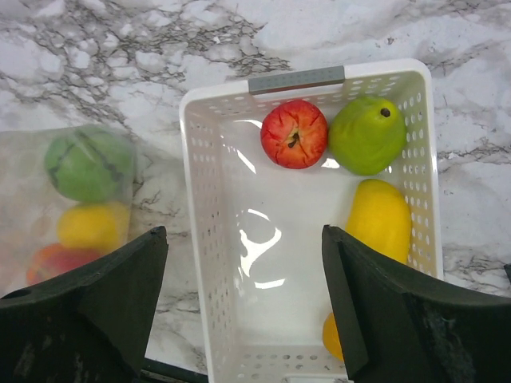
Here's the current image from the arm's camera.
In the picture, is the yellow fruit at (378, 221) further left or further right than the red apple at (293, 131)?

right

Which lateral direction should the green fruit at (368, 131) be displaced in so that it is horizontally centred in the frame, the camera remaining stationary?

left

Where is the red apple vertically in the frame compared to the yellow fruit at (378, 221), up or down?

up

